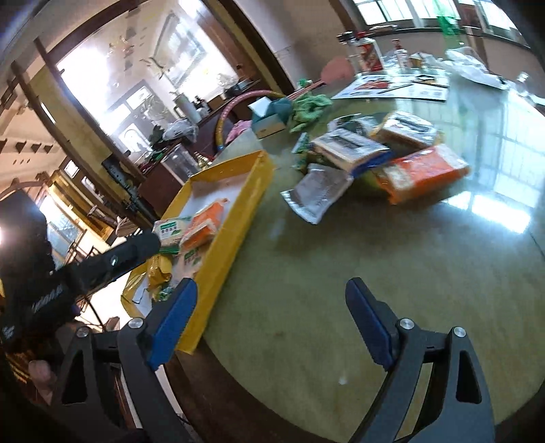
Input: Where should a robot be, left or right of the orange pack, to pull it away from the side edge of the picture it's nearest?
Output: left
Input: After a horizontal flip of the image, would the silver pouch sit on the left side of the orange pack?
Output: no
